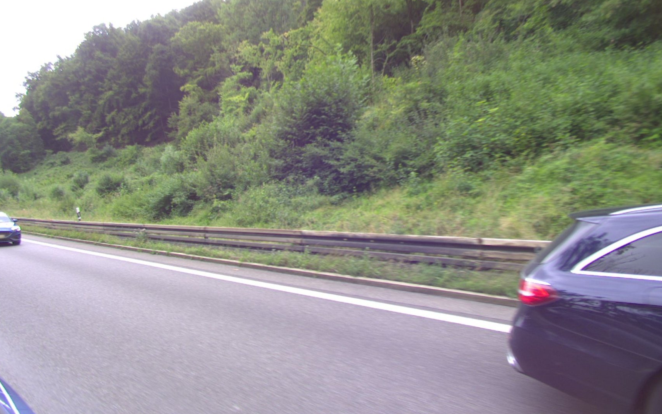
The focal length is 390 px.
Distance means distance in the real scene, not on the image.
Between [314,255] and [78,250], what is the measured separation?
10.4m

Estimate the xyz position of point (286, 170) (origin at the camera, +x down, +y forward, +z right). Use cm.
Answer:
(-143, 1554, -183)

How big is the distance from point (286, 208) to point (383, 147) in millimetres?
3824

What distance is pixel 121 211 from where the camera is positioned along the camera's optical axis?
23.7 meters

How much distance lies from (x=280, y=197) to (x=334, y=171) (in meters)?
2.29

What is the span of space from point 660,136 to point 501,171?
3.00 m

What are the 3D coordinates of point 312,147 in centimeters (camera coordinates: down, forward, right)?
(-198, 1328, -65)

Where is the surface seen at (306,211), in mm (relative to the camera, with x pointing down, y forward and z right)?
(130, 12337, -781)

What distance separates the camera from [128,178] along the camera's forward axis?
70.7 metres

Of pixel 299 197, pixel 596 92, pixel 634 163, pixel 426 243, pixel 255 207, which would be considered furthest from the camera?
pixel 255 207

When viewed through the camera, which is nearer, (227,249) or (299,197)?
(227,249)

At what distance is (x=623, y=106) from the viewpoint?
29.1ft

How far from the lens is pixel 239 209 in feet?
48.2

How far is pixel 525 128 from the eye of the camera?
33.4 feet

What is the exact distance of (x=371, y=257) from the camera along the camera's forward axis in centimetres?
755

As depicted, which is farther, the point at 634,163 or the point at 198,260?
the point at 198,260

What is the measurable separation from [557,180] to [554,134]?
196cm

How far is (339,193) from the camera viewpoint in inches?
519

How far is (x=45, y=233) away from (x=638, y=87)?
85.4 feet

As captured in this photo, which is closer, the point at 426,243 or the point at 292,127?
the point at 426,243

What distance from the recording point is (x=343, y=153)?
13.6 m

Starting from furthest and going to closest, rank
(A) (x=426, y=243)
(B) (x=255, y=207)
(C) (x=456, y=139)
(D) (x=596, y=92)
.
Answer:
1. (B) (x=255, y=207)
2. (C) (x=456, y=139)
3. (D) (x=596, y=92)
4. (A) (x=426, y=243)

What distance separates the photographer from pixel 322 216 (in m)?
12.0
